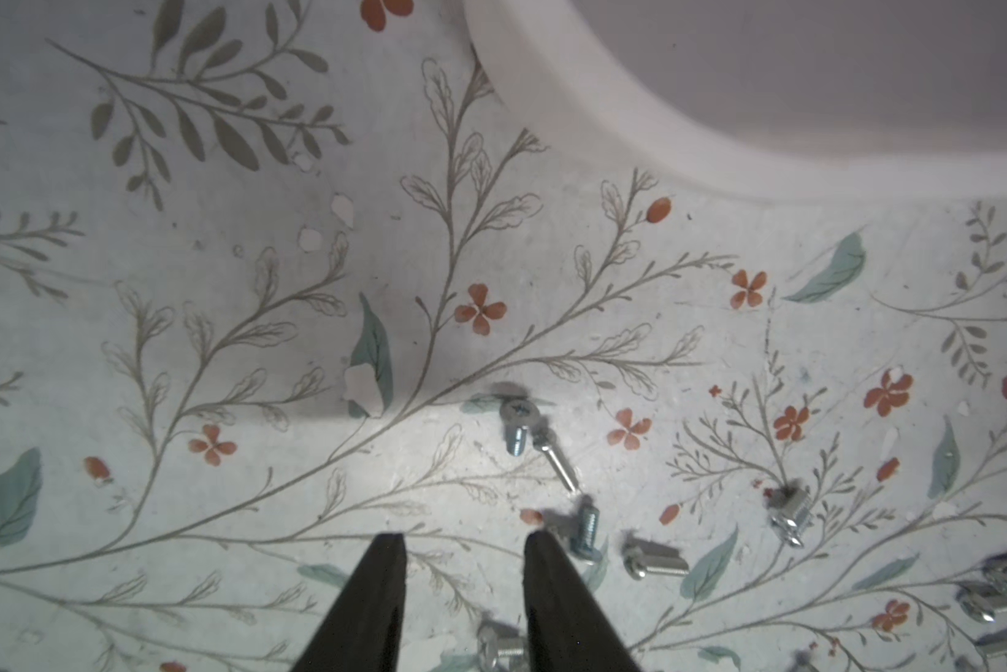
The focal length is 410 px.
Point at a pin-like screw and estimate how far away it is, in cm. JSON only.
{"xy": [792, 513], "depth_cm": 14.6}
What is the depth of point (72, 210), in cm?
10.5
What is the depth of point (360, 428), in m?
0.126
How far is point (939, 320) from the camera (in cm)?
13.3
